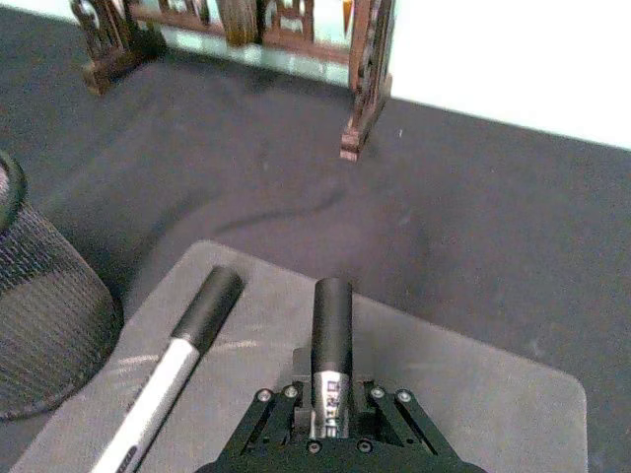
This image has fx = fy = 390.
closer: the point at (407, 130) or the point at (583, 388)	the point at (583, 388)
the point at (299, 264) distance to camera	0.238 meters
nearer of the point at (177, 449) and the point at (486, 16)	the point at (177, 449)
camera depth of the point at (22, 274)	0.147 meters
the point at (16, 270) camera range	0.144 meters
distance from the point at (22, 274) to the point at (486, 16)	0.322 meters
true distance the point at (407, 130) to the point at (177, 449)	0.275 meters
